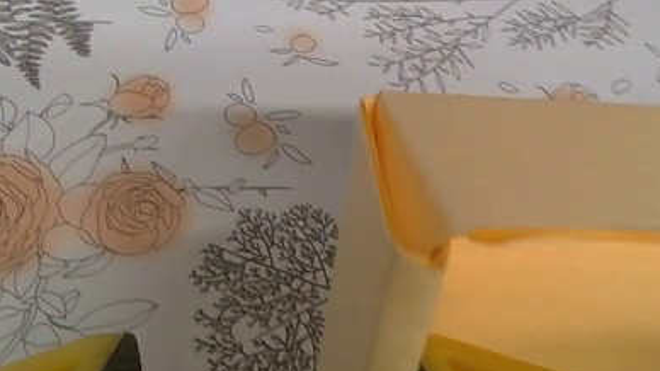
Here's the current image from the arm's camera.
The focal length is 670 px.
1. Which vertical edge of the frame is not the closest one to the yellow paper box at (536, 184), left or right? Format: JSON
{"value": "left"}
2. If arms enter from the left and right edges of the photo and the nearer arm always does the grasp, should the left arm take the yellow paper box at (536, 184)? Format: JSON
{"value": "no"}
